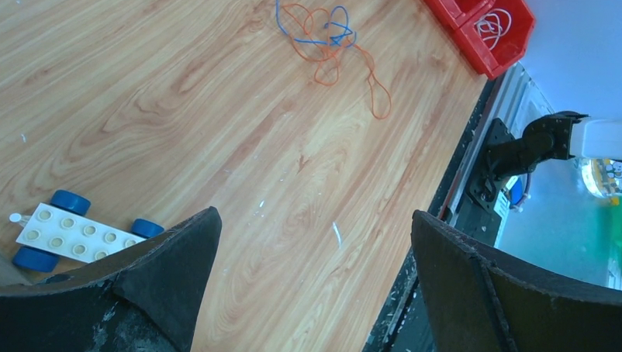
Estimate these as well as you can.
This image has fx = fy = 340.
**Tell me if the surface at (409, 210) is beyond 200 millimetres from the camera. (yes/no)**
yes

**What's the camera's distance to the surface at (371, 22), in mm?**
532 millimetres

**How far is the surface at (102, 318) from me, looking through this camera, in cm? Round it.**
7 centimetres

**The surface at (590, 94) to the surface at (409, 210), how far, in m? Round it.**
0.58 metres

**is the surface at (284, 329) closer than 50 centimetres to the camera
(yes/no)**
yes

